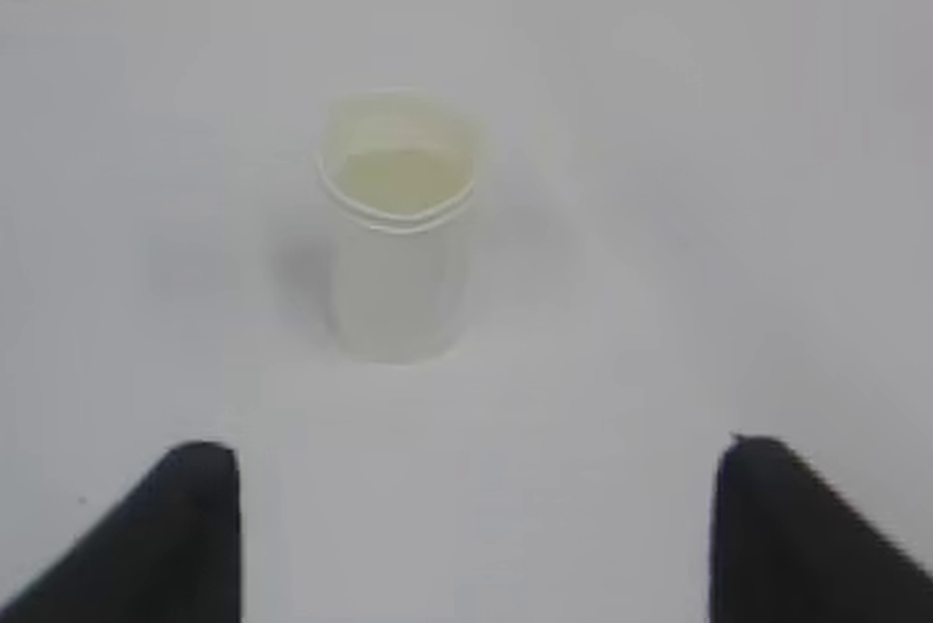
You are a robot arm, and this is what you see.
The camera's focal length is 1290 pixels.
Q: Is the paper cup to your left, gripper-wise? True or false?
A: true
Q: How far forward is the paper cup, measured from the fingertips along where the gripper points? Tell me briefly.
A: 32.5 cm more.
